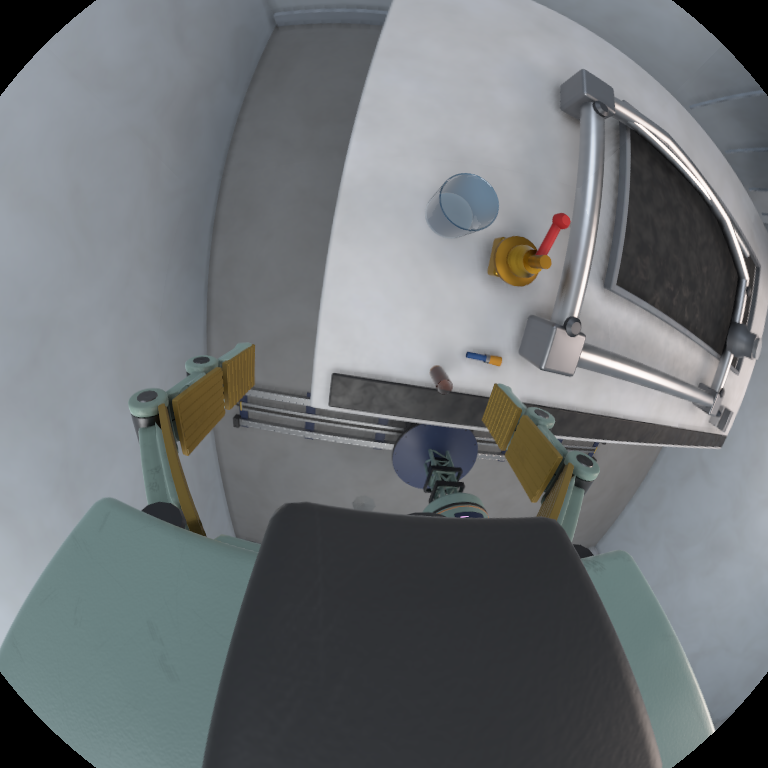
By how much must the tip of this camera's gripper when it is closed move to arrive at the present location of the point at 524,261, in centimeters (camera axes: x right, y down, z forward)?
(27.0, -22.9, 25.9)

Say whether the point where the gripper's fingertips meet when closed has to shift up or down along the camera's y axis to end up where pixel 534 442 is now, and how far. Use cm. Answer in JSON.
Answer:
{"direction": "down", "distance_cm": 3.3}

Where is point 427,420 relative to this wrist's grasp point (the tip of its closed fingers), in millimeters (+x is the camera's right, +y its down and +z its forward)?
(119, 94, 528)

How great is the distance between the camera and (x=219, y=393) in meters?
0.147

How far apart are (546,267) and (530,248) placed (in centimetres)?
8.1

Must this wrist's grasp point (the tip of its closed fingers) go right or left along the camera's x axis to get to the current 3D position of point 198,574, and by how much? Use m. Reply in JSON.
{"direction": "left", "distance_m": 0.019}

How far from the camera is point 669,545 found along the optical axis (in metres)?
1.552

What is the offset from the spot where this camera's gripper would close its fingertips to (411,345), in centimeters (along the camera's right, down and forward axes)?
(7.2, -8.9, 46.5)

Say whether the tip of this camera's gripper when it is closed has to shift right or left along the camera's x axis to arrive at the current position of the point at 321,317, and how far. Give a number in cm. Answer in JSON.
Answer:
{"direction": "left", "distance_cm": 13.5}

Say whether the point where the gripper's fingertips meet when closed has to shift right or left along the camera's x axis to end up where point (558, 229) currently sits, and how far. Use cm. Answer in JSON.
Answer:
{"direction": "right", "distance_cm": 33.1}

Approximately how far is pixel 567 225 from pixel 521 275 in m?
0.142

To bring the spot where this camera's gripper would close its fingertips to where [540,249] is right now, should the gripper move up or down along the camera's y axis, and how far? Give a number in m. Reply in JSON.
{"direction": "up", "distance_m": 0.246}

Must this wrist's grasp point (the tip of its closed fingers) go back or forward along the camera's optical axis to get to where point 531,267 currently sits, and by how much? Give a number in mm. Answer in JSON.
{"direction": "forward", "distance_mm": 262}

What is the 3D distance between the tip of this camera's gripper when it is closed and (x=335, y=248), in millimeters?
486

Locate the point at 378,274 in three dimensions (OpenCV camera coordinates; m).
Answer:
(-0.012, -0.240, 0.604)

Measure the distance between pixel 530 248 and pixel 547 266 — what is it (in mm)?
80

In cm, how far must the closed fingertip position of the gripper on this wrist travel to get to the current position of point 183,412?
12.8

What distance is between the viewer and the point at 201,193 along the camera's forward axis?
3.402 ft

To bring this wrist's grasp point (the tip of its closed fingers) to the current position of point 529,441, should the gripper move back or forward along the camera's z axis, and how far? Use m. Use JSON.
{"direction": "back", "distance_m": 0.057}

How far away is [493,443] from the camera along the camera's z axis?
1.819m
